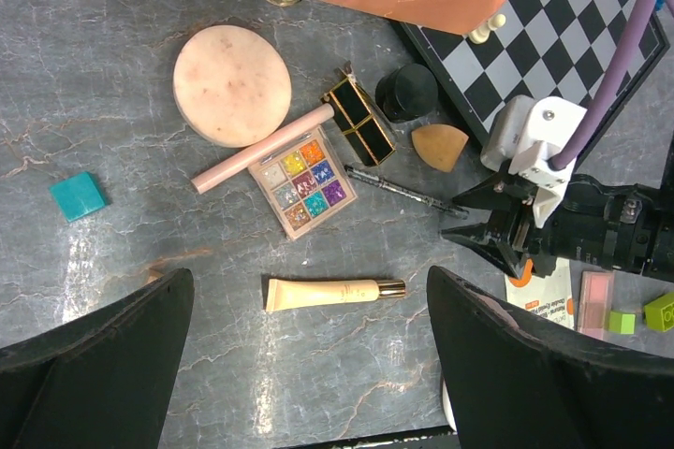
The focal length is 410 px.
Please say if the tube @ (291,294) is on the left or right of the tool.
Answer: Left.
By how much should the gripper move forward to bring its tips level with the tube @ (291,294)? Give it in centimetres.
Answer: 8.5 centimetres.
